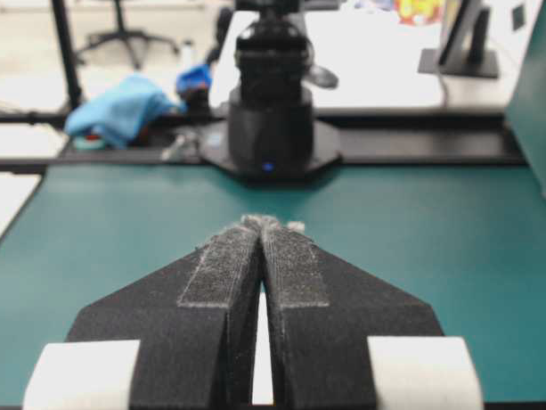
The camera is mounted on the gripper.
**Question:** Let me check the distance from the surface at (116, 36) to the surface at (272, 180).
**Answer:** around 2907 millimetres

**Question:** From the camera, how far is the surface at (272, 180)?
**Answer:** around 786 millimetres

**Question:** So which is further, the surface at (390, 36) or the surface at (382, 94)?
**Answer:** the surface at (390, 36)

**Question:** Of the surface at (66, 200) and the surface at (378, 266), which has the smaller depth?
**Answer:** the surface at (378, 266)

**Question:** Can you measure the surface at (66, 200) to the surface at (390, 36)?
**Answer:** around 1041 millimetres

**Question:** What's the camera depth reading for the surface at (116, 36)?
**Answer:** around 3381 millimetres

